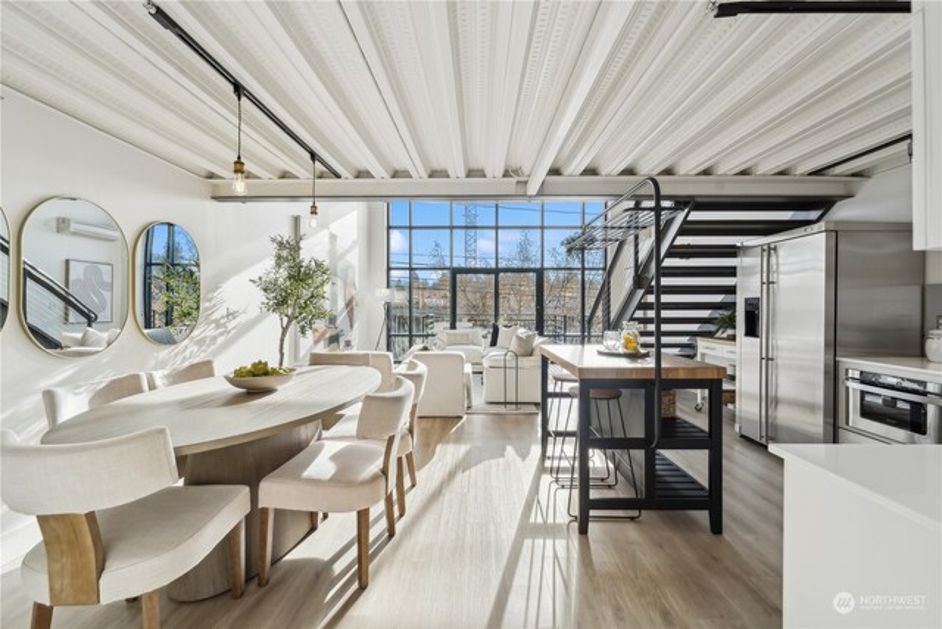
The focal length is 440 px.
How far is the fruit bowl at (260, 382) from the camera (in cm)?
230.7
